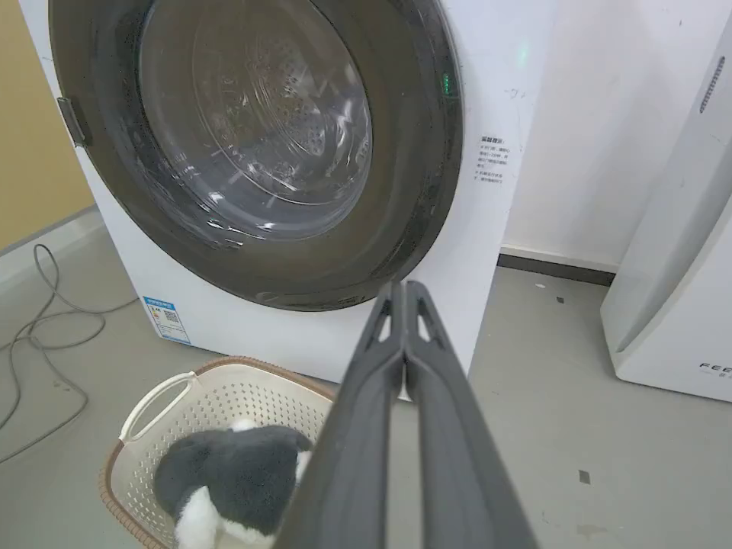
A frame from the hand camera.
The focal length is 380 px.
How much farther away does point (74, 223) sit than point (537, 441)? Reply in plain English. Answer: Point (74, 223) is farther from the camera than point (537, 441) by 0.52 m.
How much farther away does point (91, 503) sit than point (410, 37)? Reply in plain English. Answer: Point (91, 503) is farther from the camera than point (410, 37) by 0.26 m.
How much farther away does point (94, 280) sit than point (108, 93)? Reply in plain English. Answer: Point (94, 280) is farther from the camera than point (108, 93) by 0.53 m.
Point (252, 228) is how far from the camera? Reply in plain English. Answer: The z-distance from the camera to point (252, 228) is 0.54 m.
